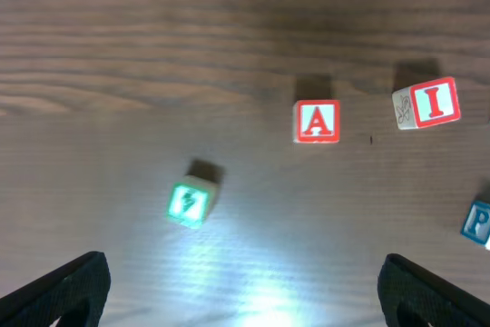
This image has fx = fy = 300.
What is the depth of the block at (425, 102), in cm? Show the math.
Actual size ≈ 3.0 cm
Opposite edges: (421, 83), (431, 126)
Size in the image = √((431 − 421)² + (126 − 83)²) = 44 px
Depth = focal length × actual size / size in the image = 300 × 3.0 / 44 = 20.5 cm
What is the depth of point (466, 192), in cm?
23.3
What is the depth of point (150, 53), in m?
0.246
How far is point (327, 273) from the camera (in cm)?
24.9
